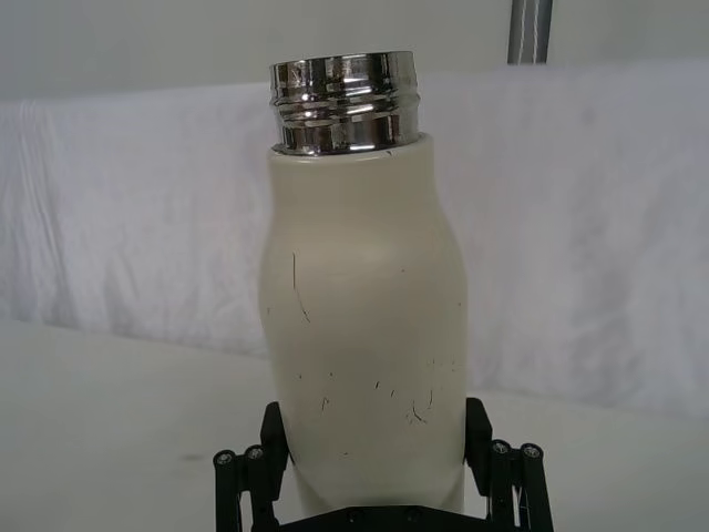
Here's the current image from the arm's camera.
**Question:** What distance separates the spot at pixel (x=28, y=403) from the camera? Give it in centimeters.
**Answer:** 43.9 cm

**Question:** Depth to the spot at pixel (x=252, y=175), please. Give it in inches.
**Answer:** 20.4 in

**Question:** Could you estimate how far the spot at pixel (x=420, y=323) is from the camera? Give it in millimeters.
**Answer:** 128 mm

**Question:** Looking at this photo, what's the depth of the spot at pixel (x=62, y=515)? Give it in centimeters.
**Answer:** 31.0 cm

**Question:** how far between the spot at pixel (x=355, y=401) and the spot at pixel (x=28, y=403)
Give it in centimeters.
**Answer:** 46.3 cm

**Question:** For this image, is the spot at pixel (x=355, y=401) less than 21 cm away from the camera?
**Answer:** yes

